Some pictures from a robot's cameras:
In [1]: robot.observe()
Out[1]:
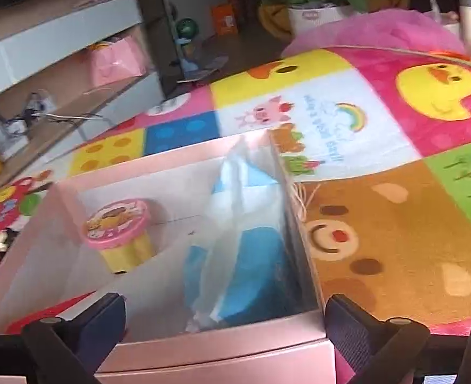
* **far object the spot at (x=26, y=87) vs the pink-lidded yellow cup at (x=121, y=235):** The spot at (x=26, y=87)
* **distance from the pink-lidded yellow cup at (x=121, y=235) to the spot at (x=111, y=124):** 1.83 m
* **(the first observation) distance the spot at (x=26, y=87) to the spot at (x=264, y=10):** 1.27 m
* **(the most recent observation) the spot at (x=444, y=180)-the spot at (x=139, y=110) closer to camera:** The spot at (x=444, y=180)
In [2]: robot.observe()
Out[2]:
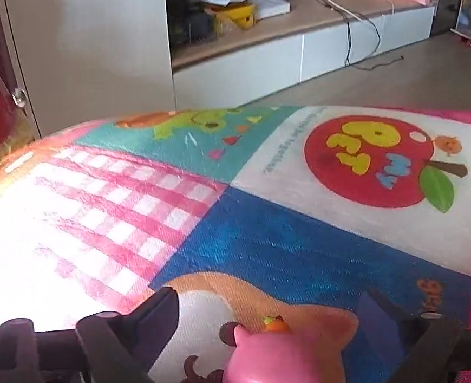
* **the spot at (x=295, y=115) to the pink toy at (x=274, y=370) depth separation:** 0.22 m
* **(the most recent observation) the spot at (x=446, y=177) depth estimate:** 0.31 m
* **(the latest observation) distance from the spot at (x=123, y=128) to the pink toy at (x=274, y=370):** 0.31 m
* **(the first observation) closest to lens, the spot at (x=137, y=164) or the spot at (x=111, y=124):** The spot at (x=137, y=164)
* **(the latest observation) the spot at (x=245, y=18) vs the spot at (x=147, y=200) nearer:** The spot at (x=147, y=200)
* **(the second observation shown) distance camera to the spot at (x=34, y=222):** 0.30 m
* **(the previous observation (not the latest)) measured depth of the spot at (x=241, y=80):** 0.57 m
